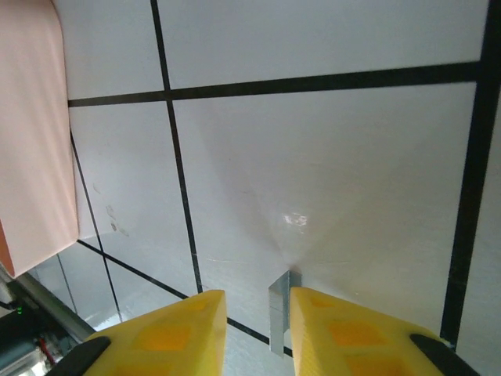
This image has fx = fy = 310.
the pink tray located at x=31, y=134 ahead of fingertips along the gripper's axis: 9.3 cm
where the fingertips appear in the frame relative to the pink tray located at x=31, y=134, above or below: below
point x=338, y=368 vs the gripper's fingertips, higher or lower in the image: lower
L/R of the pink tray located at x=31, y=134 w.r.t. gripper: left
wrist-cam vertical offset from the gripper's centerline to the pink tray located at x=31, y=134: 2.6 cm up
